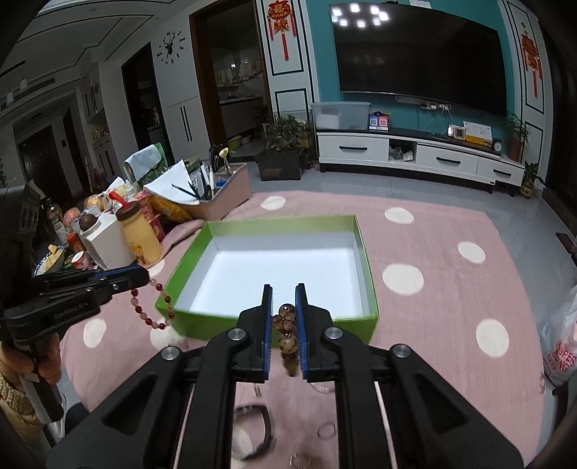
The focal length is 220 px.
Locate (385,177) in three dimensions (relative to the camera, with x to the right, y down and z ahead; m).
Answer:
(0.846, -0.477, 1.701)

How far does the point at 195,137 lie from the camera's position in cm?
253.4

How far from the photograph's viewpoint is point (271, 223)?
1.285 ft

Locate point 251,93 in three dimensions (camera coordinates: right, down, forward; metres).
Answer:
(-0.630, -2.616, 3.497)

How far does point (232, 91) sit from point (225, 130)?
1282mm

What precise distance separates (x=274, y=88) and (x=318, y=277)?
6.958 ft

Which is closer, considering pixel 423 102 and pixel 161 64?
pixel 423 102

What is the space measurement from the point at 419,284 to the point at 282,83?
215.0 centimetres

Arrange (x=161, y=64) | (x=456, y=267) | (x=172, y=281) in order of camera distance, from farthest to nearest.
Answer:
(x=161, y=64) → (x=456, y=267) → (x=172, y=281)

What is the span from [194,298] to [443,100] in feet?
7.18

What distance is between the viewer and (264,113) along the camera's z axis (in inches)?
138.54

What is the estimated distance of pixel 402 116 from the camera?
1594 mm

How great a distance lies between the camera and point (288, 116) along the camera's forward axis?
5.993ft

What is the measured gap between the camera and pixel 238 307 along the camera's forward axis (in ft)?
1.06

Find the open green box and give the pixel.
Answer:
(364, 248)

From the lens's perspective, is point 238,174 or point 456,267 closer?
point 456,267

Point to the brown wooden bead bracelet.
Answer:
(287, 333)

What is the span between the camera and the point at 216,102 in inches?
92.91

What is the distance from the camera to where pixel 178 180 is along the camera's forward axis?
1.840ft
